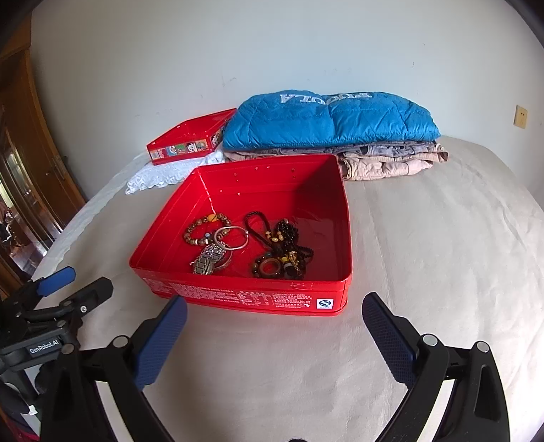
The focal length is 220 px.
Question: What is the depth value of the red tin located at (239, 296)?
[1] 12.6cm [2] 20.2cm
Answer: [2] 20.2cm

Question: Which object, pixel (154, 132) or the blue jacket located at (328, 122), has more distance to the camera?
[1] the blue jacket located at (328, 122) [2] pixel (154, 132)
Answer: [2] pixel (154, 132)

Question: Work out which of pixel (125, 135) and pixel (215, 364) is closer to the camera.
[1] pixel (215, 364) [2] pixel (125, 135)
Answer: [1] pixel (215, 364)

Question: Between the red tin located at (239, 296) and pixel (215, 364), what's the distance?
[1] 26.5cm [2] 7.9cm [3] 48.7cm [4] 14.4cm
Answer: [2] 7.9cm

